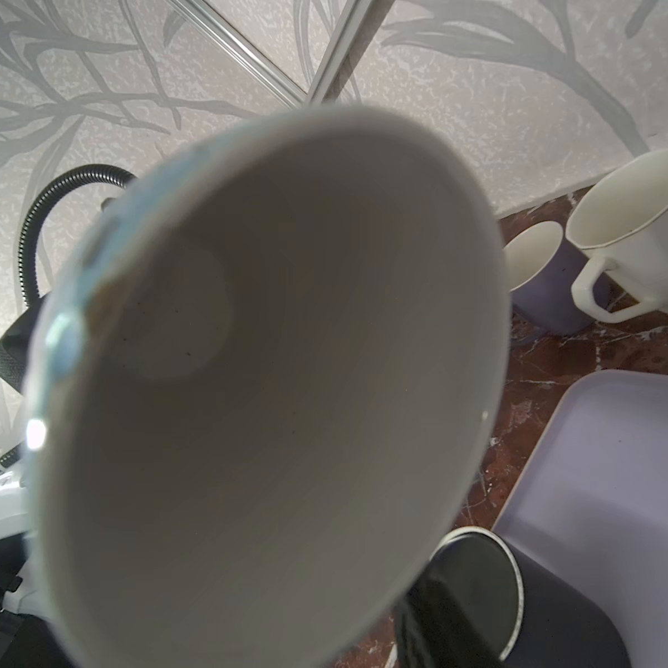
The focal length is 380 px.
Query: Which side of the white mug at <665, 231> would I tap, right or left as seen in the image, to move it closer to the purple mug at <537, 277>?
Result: Right
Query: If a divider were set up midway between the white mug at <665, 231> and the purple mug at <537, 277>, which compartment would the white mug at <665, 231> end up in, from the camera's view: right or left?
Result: Right
